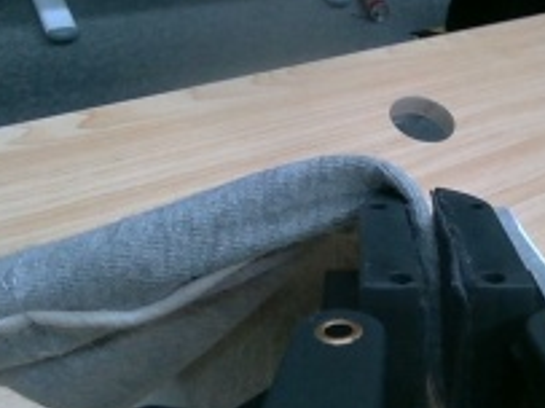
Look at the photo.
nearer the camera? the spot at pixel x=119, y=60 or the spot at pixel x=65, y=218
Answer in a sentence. Between the spot at pixel x=119, y=60 and the spot at pixel x=65, y=218, the lens is nearest to the spot at pixel x=65, y=218.
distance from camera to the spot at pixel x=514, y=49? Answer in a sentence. The camera sees the spot at pixel x=514, y=49 at a depth of 49.5 cm.
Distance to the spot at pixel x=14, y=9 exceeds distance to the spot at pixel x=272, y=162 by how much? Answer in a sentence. Taking the spot at pixel x=272, y=162 as the reference, the spot at pixel x=14, y=9 is farther away by 113.0 cm.
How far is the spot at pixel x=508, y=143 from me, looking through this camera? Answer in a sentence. The spot at pixel x=508, y=143 appears at a camera distance of 41.4 cm.
